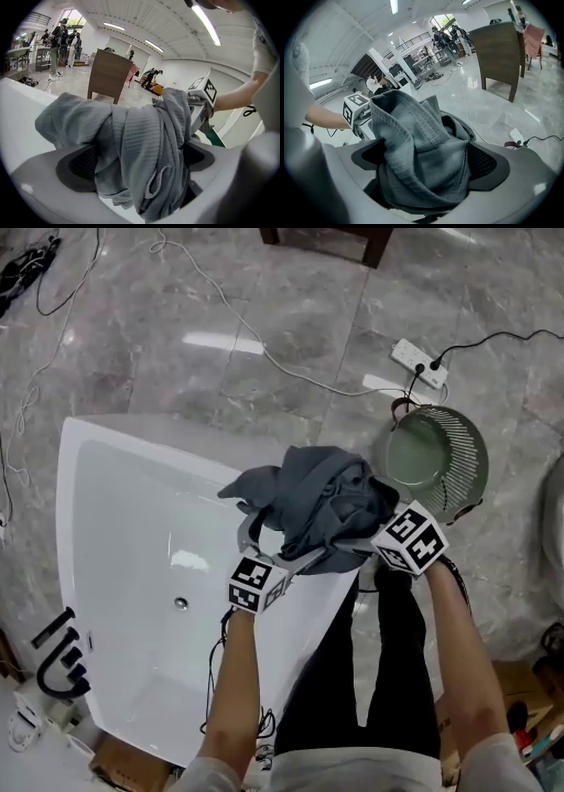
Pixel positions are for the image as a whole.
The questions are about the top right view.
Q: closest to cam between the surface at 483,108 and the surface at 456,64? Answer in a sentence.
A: Between the surface at 483,108 and the surface at 456,64, the lens is nearest to the surface at 483,108.
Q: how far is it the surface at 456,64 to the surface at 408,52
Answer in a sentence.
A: The vector from the surface at 456,64 to the surface at 408,52 has a length of 5.94 metres.
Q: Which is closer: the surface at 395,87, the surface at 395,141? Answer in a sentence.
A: Between the surface at 395,141 and the surface at 395,87, the nearer to the camera turns out to be the surface at 395,141.
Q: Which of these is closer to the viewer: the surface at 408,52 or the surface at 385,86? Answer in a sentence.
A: Comparing the surface at 408,52 and the surface at 385,86, the smaller distance from the camera belongs to the surface at 385,86.
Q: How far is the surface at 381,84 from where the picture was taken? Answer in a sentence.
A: The surface at 381,84 appears at a camera distance of 2.47 metres.
